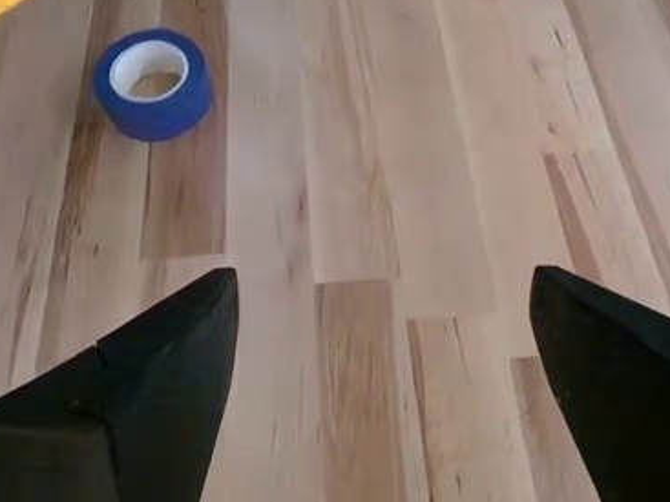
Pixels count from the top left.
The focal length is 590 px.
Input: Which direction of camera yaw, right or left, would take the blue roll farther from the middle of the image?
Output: right
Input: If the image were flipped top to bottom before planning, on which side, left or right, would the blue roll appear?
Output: left
